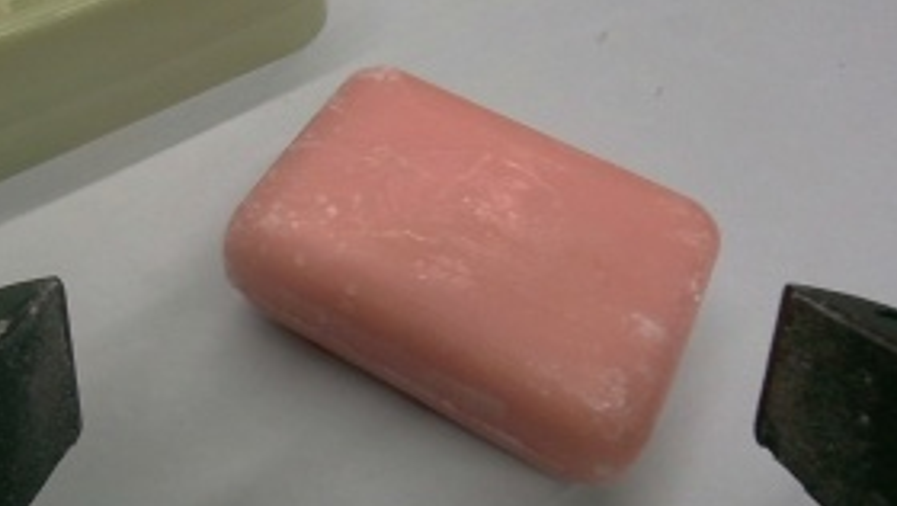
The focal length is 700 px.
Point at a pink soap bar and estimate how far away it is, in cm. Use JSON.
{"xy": [478, 261], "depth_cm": 11.3}
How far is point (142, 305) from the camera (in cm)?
13.9
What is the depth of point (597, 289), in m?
0.112
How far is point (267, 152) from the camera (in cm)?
16.1
